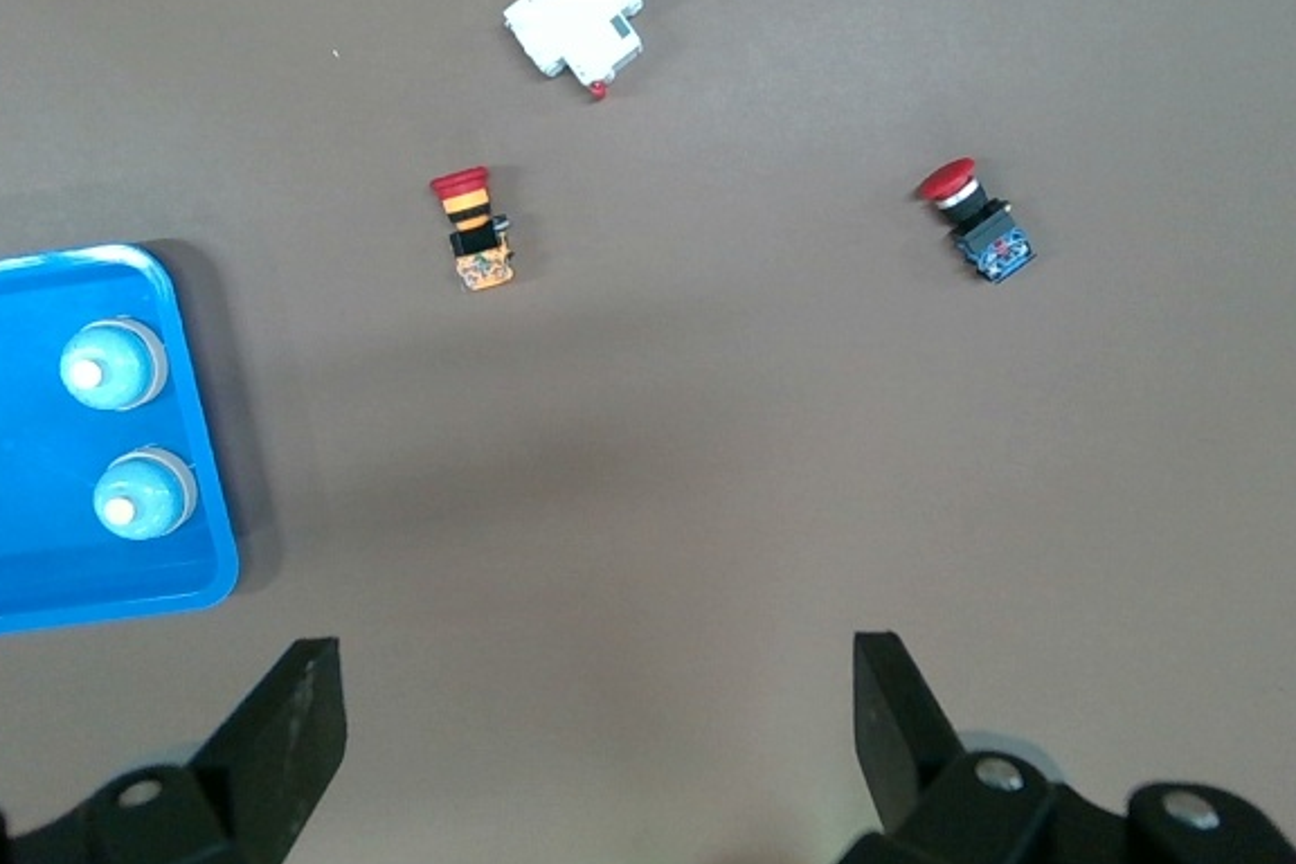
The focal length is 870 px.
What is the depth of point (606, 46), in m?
0.53
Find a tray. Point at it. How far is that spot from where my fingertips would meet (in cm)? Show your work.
Where the fingertips would meet: at (598, 651), depth ≈ 16.4 cm
Tray: at (23, 554), depth ≈ 64.5 cm
Ahead = object depth - fingertip depth = 64.5 - 16.4 = 48.1 cm
Right of the fingertips ≈ -46.2 cm
Down from the fingertips ≈ 10.5 cm
Distance = √(ahead² + right² + down²) = √(48.1² + (-46.2)² + 10.5²) = 67.5 cm
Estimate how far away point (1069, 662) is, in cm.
63.4
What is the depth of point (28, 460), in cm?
63.1
